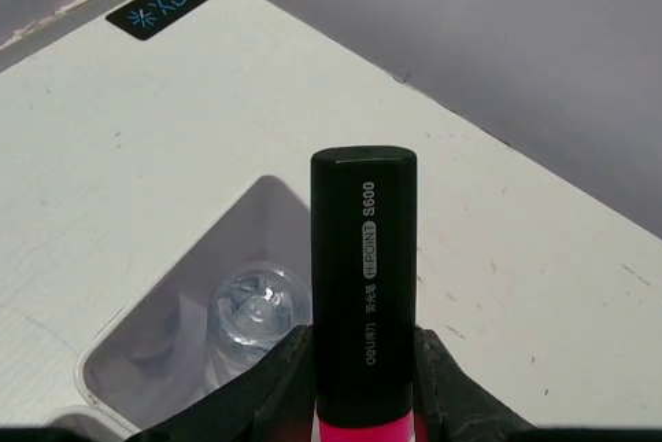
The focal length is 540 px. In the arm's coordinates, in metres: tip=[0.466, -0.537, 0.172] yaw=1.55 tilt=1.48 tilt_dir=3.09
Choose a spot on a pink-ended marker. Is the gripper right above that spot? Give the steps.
Pink-ended marker: at (362, 202)
Spot straight below the gripper: (365, 340)
Offset right in the image ~ -0.013 m
Offset up in the image ~ 0.012 m
Image right, in the arm's axes = (cos(yaw), sin(yaw)) = (cos(1.55), sin(1.55)) = (0.021, 1.000)
Image up, in the arm's axes = (-sin(yaw), cos(yaw)) = (-1.000, 0.021)
Move = offset right * image right + offset up * image up = -0.013 * (0.021, 1.000) + 0.012 * (-1.000, 0.021) = (-0.012, -0.013) m
Target = tip + move = (0.466, -0.537) + (-0.012, -0.013) = (0.454, -0.550) m
Distance to move = sqrt((-0.012)**2 + (-0.013)**2) = 0.018 m
Lined up (within 0.02 m)? 0.018 < 0.02, so yes
